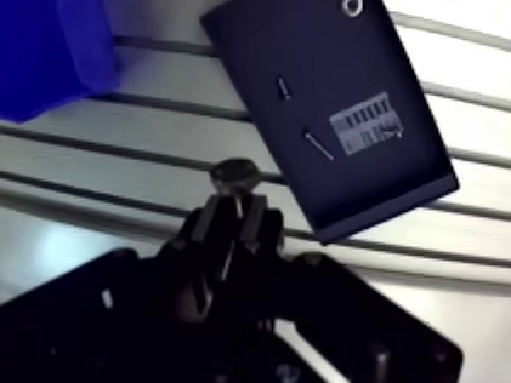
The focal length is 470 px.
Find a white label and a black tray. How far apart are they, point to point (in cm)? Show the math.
White label: at (367, 124), depth ≈ 37.1 cm
Black tray: at (302, 34), depth ≈ 34.8 cm
Gap across the image ≈ 8.5 cm
Depth gap = 37.1 - 34.8 = 2.3 cm
Distance = √(gap across the image² + depth gap²) = √(8.5² + 2.3²) = 8.8 cm
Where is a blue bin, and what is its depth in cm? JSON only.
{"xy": [35, 29], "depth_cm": 34.8}
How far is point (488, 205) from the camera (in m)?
0.402
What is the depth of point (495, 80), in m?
0.362
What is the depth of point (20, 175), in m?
0.407
